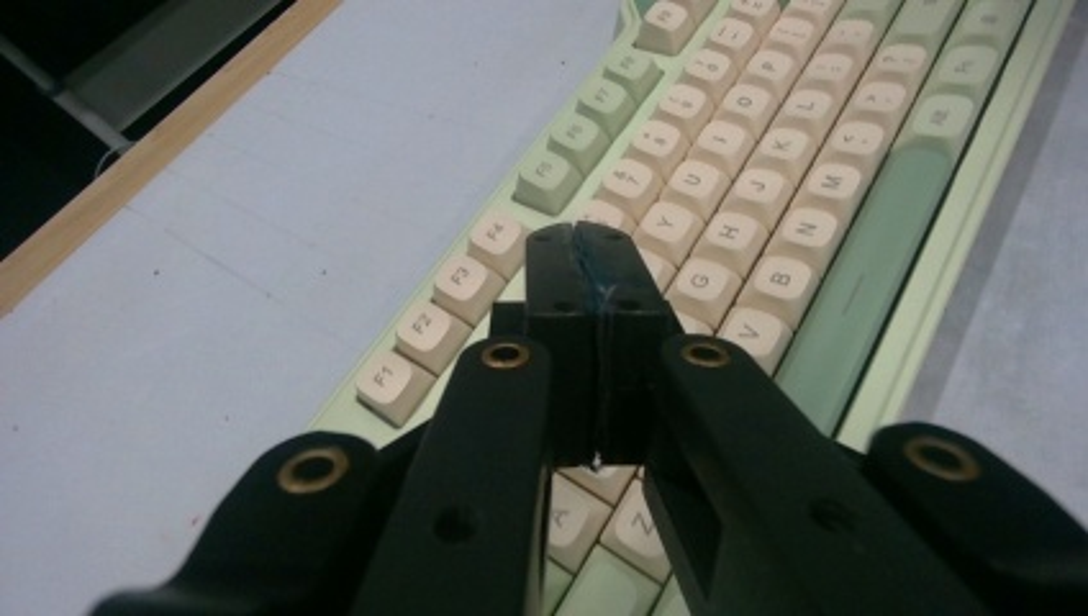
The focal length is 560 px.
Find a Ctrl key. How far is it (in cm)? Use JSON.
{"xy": [393, 383], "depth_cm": 16.1}
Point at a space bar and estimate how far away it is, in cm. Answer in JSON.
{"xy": [822, 368], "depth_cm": 14.0}
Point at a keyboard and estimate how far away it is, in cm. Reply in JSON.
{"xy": [783, 134], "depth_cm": 17.9}
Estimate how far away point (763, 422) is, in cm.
6.6
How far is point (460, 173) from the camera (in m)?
0.26
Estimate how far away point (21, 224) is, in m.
1.32
